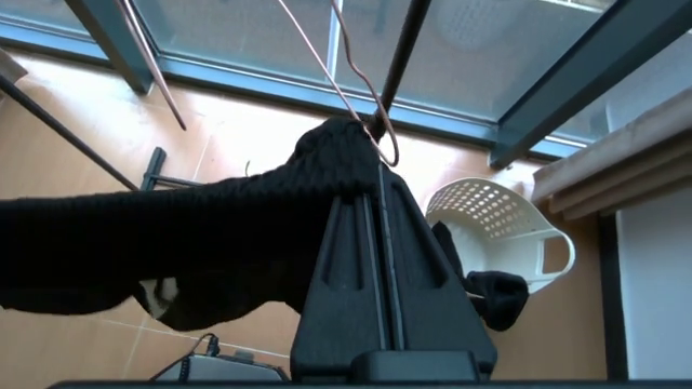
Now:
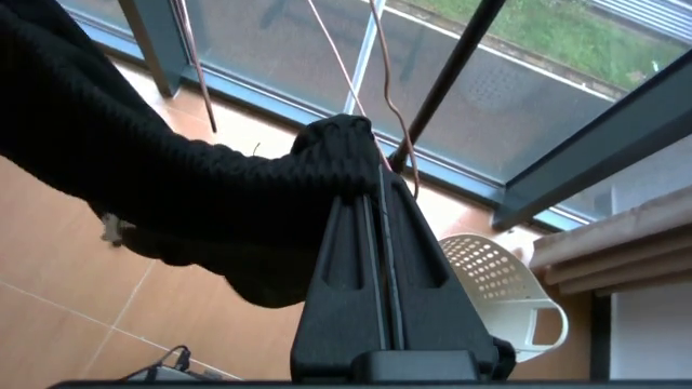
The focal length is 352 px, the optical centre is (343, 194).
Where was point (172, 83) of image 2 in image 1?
[144, 79]
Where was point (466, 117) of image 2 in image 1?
[447, 59]
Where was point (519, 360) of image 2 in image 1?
[532, 291]
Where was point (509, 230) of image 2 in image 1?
[508, 167]
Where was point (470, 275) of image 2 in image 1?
[475, 217]
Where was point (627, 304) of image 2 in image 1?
[632, 219]
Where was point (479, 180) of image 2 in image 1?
[470, 122]
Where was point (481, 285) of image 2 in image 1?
[487, 226]
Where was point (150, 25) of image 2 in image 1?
[106, 22]
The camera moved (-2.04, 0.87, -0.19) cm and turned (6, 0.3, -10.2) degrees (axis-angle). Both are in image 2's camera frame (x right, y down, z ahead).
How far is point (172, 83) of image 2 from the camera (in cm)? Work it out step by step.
Same point in image 1: (144, 79)
Lens distortion: small
Corrected for the turn = (144, 79) rotated by (-6, -0.3, 10.2) degrees = (168, 86)
Disparity in x = 168 - 172 = -4 px, too small to triangulate
Estimated depth ≈ 143.6 cm
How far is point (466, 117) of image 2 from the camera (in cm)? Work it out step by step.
Same point in image 1: (447, 59)
Lens distortion: small
Corrected for the turn = (447, 59) rotated by (-6, -0.3, 10.2) degrees = (460, 119)
Disparity in x = 460 - 466 = -6 px, too small to triangulate
Estimated depth ≈ 125.3 cm
